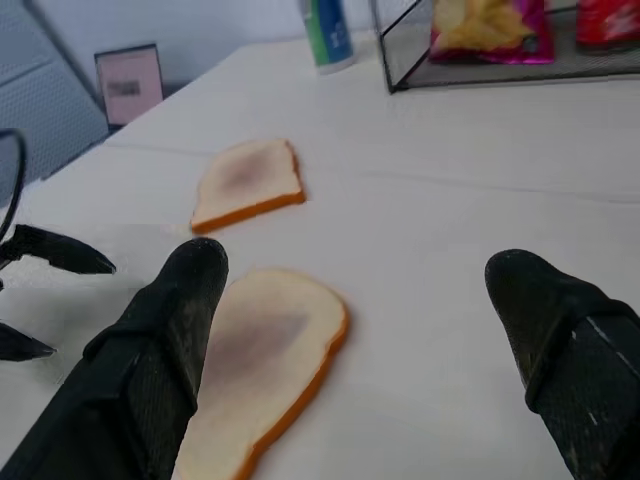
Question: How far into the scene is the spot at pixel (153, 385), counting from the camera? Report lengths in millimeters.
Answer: 65

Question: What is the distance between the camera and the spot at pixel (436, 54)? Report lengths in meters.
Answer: 0.460

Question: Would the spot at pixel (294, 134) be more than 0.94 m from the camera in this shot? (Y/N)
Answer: N

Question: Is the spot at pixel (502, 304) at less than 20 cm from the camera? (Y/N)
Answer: Y

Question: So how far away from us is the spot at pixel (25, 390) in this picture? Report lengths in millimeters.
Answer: 286

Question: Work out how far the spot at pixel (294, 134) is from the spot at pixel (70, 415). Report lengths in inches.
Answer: 17.1

